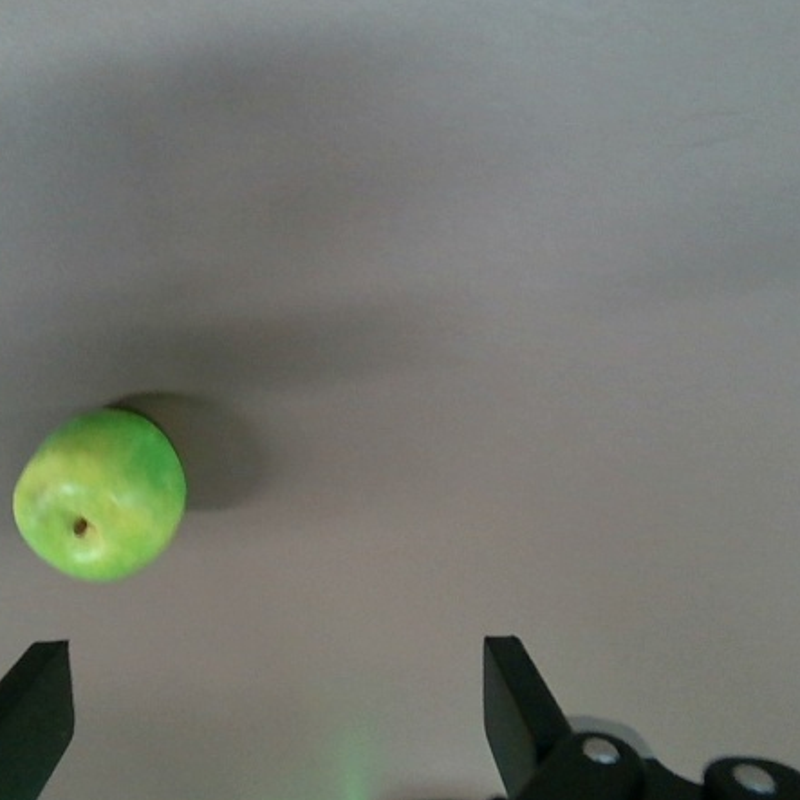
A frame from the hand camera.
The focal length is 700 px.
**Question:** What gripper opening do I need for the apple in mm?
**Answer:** 85 mm

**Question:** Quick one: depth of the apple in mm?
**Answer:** 325 mm

